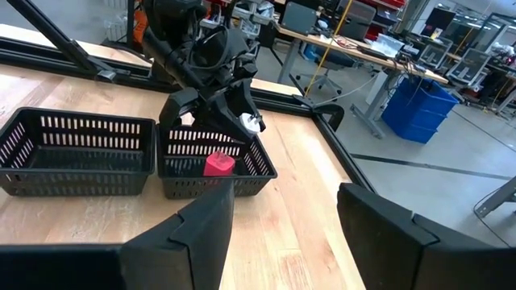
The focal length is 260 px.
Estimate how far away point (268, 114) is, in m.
0.598
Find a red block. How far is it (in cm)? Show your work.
Position in the image: (219, 166)
Edge pixels: (205, 163), (235, 163)
Size in pixels = 235 - 205 = 30 px
Physical size ~ 3.9 cm
Distance from the camera = focal length * physical size / size in pixels = 260 * 3.9 / 30 = 33.8 cm
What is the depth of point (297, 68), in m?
3.492
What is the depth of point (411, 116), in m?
2.750
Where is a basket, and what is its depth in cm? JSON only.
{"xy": [74, 153], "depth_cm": 33.9}
